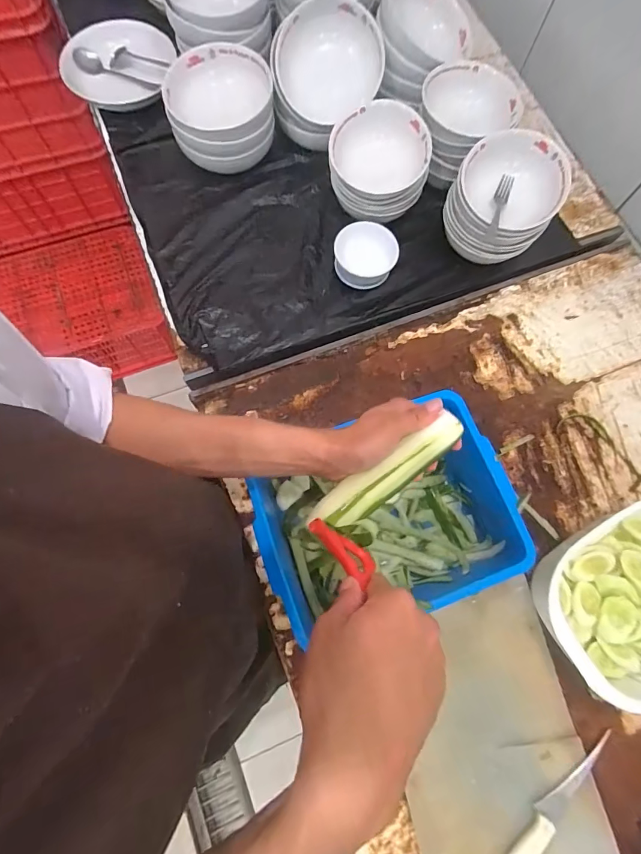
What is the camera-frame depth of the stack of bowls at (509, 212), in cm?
65.5
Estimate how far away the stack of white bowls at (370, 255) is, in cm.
66.6
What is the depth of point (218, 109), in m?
0.647
